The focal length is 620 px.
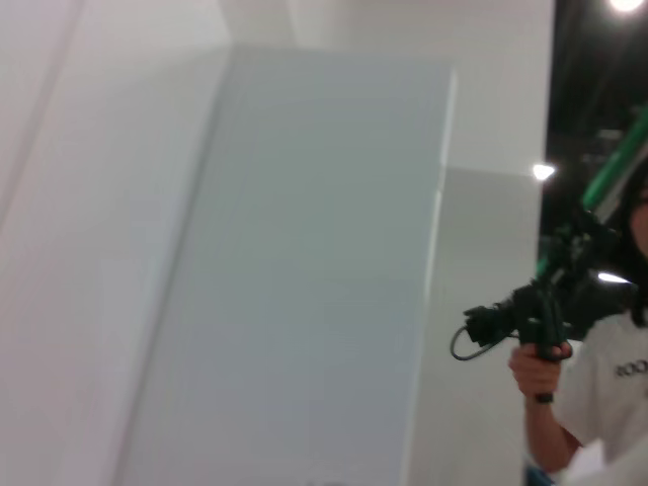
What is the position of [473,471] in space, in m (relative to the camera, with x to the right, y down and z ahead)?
(0.422, 0.611, 1.680)

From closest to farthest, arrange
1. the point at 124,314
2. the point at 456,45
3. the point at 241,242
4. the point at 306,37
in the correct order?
the point at 124,314 → the point at 241,242 → the point at 306,37 → the point at 456,45

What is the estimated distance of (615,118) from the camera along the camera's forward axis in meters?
4.096

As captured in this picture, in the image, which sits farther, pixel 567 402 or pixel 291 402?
pixel 567 402

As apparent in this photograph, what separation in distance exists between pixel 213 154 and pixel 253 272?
0.216m

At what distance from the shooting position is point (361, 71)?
1.038 m

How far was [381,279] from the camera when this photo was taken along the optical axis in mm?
907

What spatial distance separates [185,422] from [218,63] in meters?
0.573

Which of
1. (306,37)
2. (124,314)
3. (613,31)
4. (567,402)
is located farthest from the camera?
(613,31)

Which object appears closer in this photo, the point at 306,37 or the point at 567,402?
the point at 567,402

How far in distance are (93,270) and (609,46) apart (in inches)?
143.67

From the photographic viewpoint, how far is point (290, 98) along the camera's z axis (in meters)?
1.027

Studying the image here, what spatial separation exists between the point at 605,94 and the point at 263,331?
12.296 feet

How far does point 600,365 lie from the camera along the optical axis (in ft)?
3.666

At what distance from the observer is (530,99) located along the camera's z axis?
2.099m

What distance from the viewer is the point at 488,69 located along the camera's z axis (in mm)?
2157

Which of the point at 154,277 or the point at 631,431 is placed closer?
the point at 154,277

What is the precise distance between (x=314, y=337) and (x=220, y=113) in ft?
1.344

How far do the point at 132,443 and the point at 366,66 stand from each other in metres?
0.694

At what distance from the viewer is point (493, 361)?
1783 mm

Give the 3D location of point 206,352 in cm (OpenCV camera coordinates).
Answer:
(-16.1, 15.6, 89.7)

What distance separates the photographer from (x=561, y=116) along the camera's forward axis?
426.2 centimetres

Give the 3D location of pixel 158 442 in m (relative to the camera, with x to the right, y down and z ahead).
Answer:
(-0.220, 0.274, 0.863)
